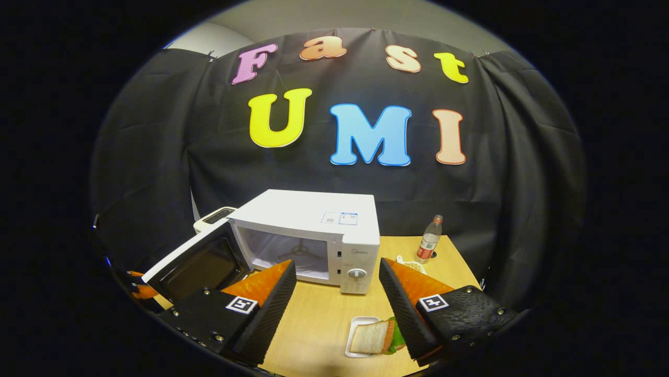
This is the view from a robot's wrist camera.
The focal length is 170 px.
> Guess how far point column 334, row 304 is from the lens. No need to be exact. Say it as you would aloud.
Thirty-seven centimetres.
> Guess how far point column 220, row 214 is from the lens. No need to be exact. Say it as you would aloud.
Sixty centimetres.
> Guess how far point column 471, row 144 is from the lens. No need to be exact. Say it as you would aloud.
Fifty-nine centimetres.
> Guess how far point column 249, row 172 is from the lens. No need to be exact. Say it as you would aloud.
Seventy-four centimetres.
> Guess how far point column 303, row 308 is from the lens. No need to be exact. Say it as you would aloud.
Thirty-six centimetres.
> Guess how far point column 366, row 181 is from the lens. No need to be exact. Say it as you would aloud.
Seventy-one centimetres.
